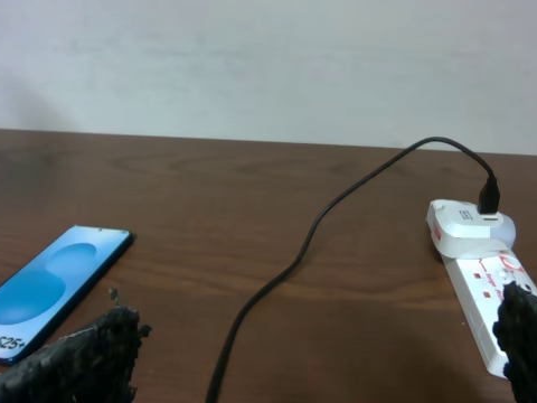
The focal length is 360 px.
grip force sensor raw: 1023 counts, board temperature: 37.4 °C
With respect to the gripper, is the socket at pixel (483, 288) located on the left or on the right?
right
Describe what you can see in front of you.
A brown wooden surface stands against a pale wall, with a phone lying on the left and a white power strip on the right. A black cable runs from a white adapter on the strip down to the bottom of the view. Dark, rough-looking gripper fingers show at the lower left and lower right edges.
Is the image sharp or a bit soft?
A bit soft.
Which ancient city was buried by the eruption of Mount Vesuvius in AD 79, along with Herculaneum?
Pompeii was buried by the eruption along with Herculaneum.
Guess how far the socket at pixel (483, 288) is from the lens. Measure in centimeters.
30.1
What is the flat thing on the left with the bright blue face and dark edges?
A smartphone.
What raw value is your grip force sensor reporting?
The grip force sensor is reporting a raw value of 1023 counts.
